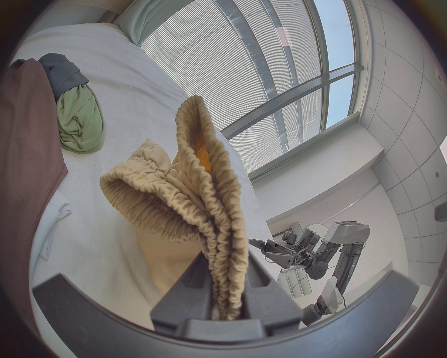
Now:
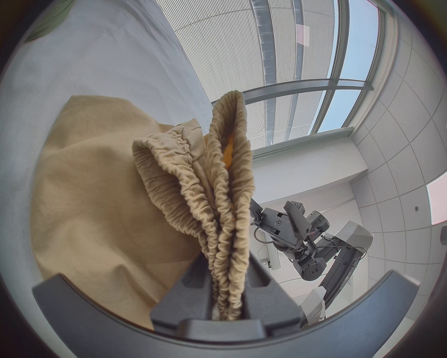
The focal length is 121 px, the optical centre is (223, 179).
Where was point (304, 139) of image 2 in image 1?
[316, 137]
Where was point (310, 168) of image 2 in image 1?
[329, 165]
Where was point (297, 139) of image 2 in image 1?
[310, 140]
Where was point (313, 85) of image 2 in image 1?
[310, 87]
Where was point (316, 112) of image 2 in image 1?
[321, 108]
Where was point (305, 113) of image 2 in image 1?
[310, 113]
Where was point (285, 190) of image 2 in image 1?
[309, 192]
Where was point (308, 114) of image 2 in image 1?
[314, 113]
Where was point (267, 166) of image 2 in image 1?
[287, 172]
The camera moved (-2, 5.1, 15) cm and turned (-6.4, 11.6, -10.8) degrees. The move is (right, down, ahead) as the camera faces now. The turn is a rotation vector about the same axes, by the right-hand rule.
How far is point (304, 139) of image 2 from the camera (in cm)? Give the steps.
Same point in image 1: (316, 137)
Lens distortion: too large to triangulate
Depth by eye ~ 173.5 cm
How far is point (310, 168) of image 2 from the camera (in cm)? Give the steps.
Same point in image 1: (329, 165)
Lens distortion: too large to triangulate
Depth by eye ~ 176.7 cm
